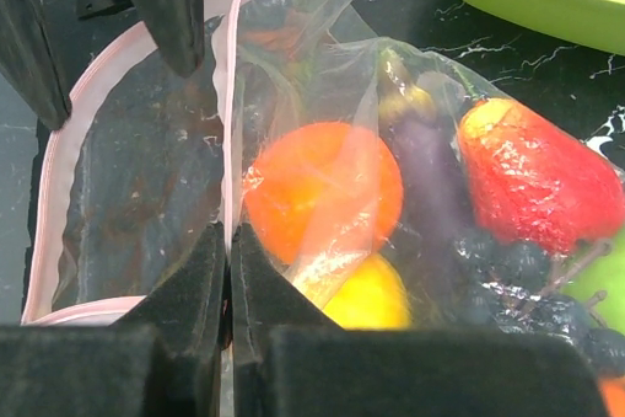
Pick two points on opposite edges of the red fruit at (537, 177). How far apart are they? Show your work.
Actual size: about 5.6 cm
Edges: (498, 239), (566, 134)
Size in pixels = sqrt((566 - 498)^2 + (239 - 134)^2) = 125 px
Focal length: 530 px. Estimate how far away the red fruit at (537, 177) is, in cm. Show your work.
Depth = focal length * actual size / size in pixels = 530 * 5.6 / 125 = 23.7 cm
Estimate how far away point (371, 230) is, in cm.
23.4
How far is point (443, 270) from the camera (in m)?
0.23
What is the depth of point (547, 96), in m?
0.33
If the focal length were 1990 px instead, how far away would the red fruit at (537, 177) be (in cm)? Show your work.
Depth = focal length * actual size / size in pixels = 1990 * 5.6 / 125 = 89.2 cm
